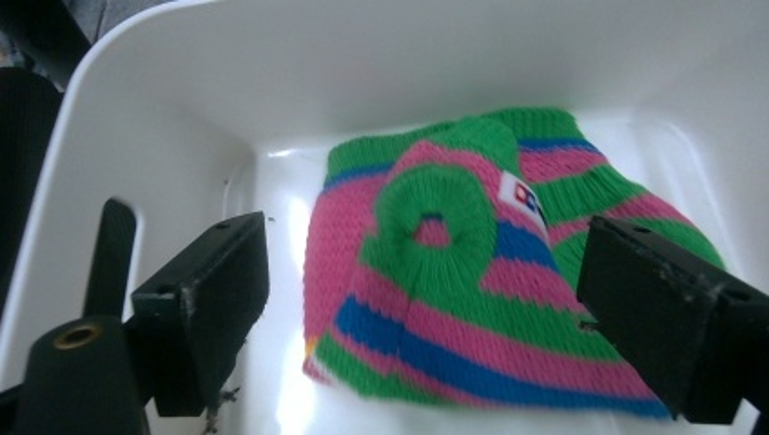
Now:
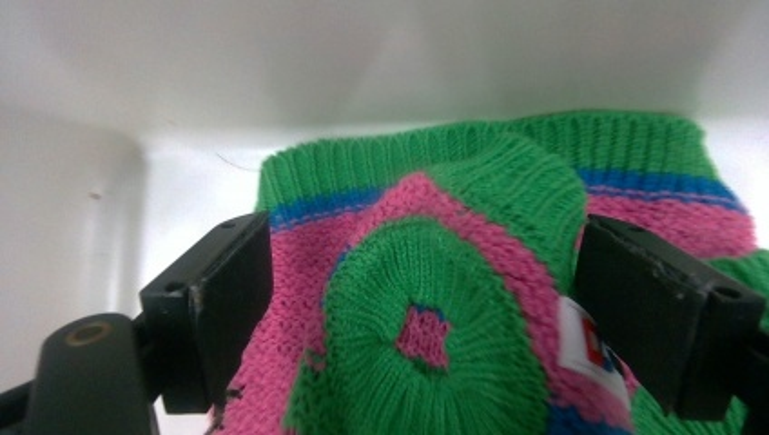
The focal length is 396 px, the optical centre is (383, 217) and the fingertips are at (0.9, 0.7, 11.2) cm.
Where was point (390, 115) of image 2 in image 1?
[401, 120]
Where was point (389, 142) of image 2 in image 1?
[400, 137]
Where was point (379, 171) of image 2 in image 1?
[397, 152]
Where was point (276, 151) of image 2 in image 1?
[337, 144]
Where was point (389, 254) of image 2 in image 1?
[408, 183]
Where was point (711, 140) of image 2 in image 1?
[577, 120]
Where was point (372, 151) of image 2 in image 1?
[392, 142]
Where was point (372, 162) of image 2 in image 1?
[392, 148]
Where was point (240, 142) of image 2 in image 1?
[312, 144]
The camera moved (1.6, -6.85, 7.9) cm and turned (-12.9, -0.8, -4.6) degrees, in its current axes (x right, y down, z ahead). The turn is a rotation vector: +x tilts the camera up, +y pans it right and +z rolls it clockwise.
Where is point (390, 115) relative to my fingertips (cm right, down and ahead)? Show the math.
Match in image 1: (401, 120)
Lens distortion: small
Corrected for the turn = (401, 120) rotated by (12.9, 0.8, 4.6) degrees = (421, 20)
Disparity in y = 20 - 115 = -95 px
Pixels from centre = 20 - 217 = -197 px
Depth = (focal length × move down - pixels from centre × move ahead) / disparity = (396 × (-6.85) - (-197) × 7.9) / (-95) = (-2712.6 - (-1556.3)) / (-95) = -1156.3 / (-95) = 12.2 cm
Right of the camera = (x - centre x) × depth / focal length = (390 - 383) × 12.2 / 396 = 0.2 cm
Down from the camera = (y - centre y) × depth / focal length = (115 - 217) × 12.2 / 396 = -3.1 cm
Offset = (right, down, depth) - fingertips = (0.2, -3.1, 12.2) - (0.9, 0.7, 11.2) = (-0.7, -3.8, 1.0) cm
Is that point where the fingertips would close? no
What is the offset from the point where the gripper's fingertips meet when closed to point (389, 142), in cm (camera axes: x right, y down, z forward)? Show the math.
Match in image 1: (400, 137)
Lens distortion: small
Corrected for the turn = (400, 137) rotated by (12.9, 0.8, 4.6) degrees = (418, 40)
Disparity in y = 40 - 142 = -102 px
Pixels from centre = 40 - 217 = -177 px
Depth = (focal length × move down - pixels from centre × move ahead) / disparity = (396 × (-6.85) - (-177) × 7.9) / (-102) = (-2712.6 - (-1398.3)) / (-102) = -1314.3 / (-102) = 12.9 cm
Right of the camera = (x - centre x) × depth / focal length = (389 - 383) × 12.9 / 396 = 0.2 cm
Down from the camera = (y - centre y) × depth / focal length = (142 - 217) × 12.9 / 396 = -2.4 cm
Offset = (right, down, depth) - fingertips = (0.2, -2.4, 12.9) - (0.9, 0.7, 11.2) = (-0.7, -3.1, 1.7) cm
Is that point where the fingertips would close? no
